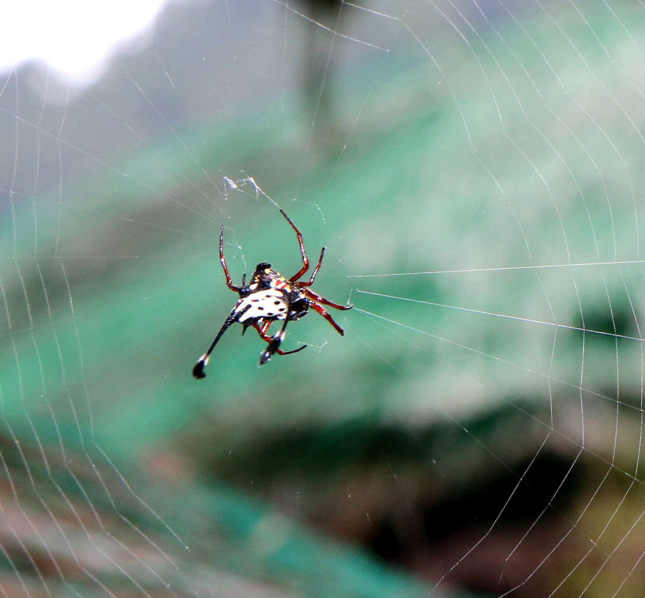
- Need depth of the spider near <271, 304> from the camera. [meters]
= 0.073
